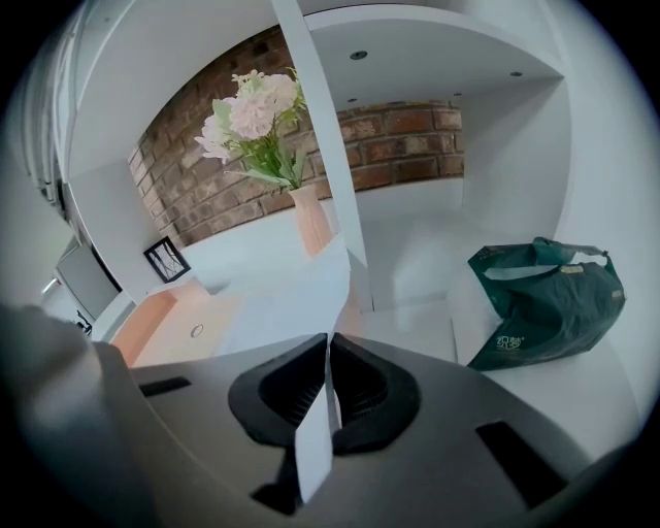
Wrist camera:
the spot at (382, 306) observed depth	0.164 metres
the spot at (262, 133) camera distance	0.117 metres
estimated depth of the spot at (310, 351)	0.086 metres
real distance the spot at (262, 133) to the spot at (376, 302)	0.211 metres
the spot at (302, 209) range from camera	0.250 metres
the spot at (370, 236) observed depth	0.285 metres
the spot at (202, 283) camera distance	0.357 metres
